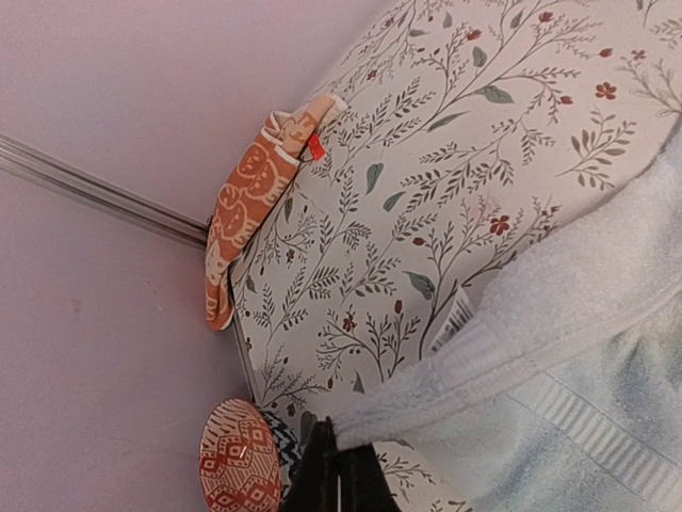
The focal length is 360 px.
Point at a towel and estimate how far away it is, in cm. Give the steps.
Pixel: (252, 191)
Edge pixels: (206, 292), (306, 106)
Size in pixels = sqrt((306 - 206)^2 + (292 - 106)^2) = 211 px
Real size ≈ 25.7 cm
Depth = focal length * real size / size in pixels = 360 * 25.7 / 211 = 43.8 cm
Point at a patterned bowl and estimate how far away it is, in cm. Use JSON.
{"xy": [238, 458], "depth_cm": 28.8}
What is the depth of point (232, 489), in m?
0.268
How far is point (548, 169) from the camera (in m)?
0.209
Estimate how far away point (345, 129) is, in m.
0.376
